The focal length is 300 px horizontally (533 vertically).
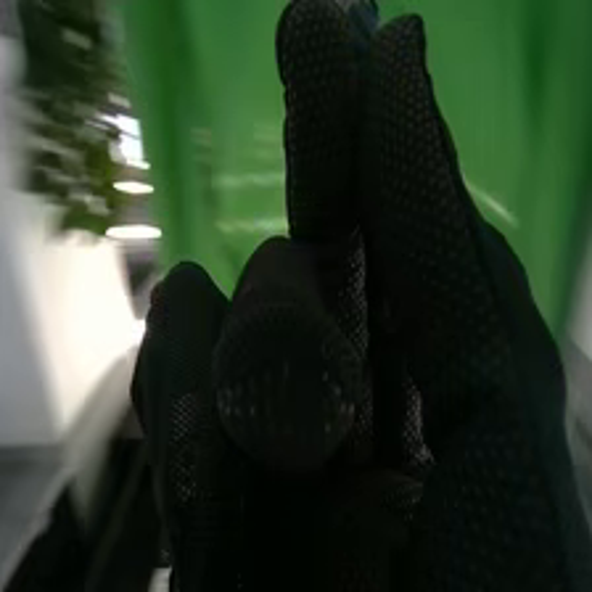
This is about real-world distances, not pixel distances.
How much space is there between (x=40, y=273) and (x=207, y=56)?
214.3cm

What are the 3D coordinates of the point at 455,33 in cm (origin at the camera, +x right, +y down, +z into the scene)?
(56.9, -53.1, 107.1)

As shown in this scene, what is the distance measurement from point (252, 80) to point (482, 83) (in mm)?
868

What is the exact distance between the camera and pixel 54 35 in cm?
219.4

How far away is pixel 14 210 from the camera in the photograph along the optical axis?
7.159ft

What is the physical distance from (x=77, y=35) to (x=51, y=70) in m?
0.240

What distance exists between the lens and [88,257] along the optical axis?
2.760 meters

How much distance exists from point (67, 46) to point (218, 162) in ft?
6.258

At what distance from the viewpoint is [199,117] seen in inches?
46.58

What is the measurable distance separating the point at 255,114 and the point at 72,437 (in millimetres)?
2605

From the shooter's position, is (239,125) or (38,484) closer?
(239,125)

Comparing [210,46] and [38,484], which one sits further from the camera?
[38,484]

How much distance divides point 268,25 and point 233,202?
413 millimetres

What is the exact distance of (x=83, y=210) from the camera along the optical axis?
2.499 metres

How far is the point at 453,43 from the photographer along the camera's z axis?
1.078 metres

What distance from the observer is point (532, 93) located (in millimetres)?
1109

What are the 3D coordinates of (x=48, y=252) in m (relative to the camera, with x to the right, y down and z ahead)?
(-2.041, -0.190, 2.415)

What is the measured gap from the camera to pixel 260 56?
1104 millimetres

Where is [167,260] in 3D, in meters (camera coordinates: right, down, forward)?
(-0.558, -0.080, 1.269)

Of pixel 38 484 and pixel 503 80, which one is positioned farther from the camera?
pixel 38 484

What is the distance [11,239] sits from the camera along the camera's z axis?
2.173 metres
